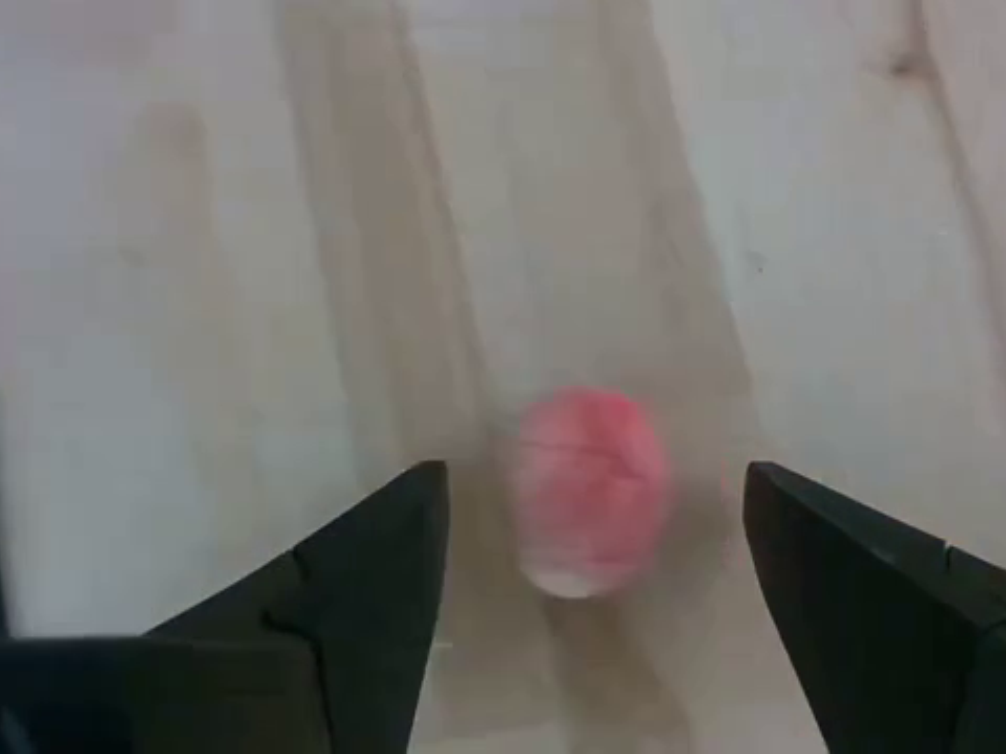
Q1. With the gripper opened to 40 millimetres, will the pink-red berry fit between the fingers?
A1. yes

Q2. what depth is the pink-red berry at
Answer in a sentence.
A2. It's about 101 millimetres away.

